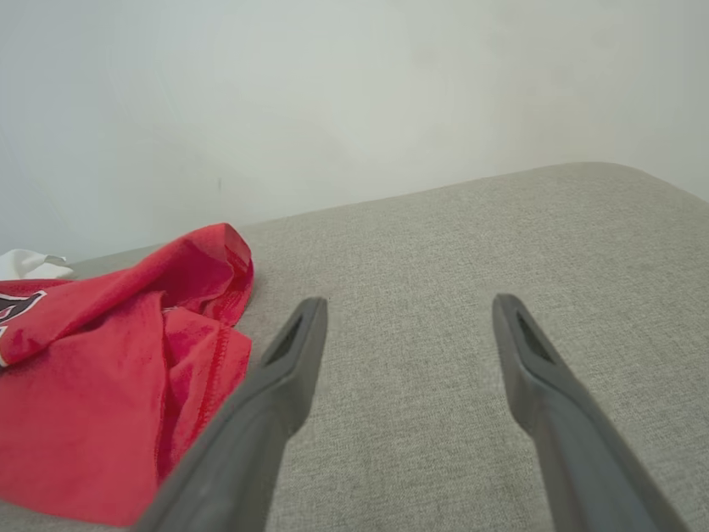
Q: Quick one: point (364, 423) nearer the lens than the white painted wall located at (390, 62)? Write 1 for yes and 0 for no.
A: 1
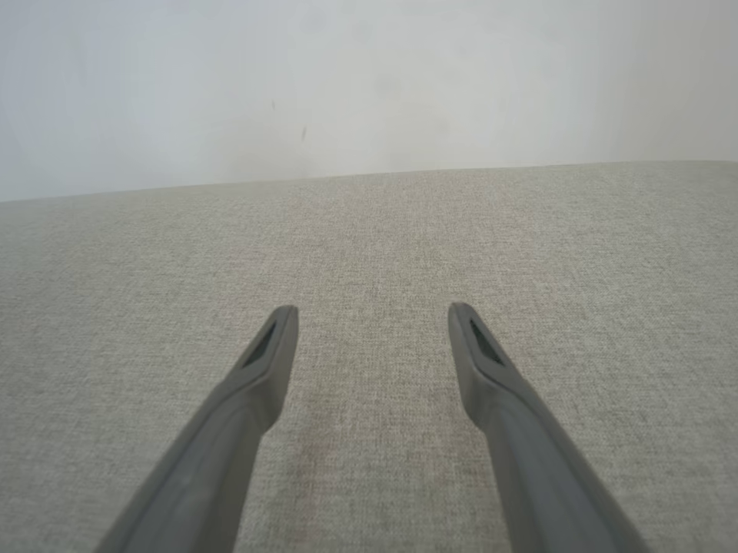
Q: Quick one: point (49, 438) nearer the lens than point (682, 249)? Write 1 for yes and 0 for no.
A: 1
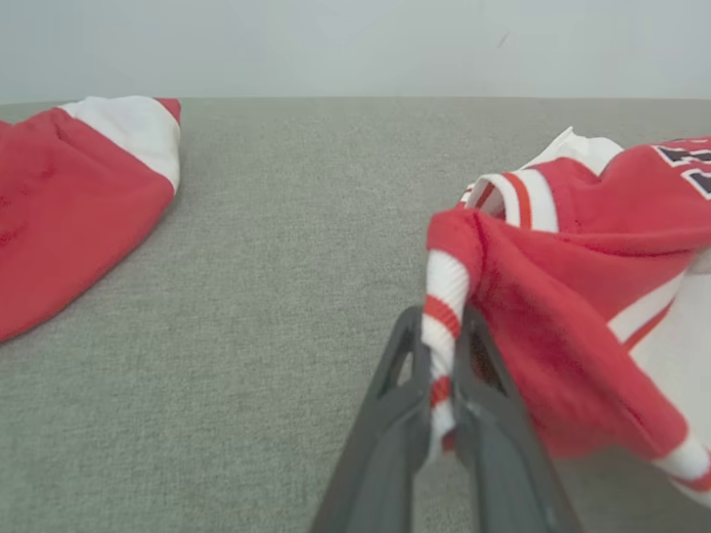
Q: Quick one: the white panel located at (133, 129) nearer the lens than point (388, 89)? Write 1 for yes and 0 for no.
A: 1
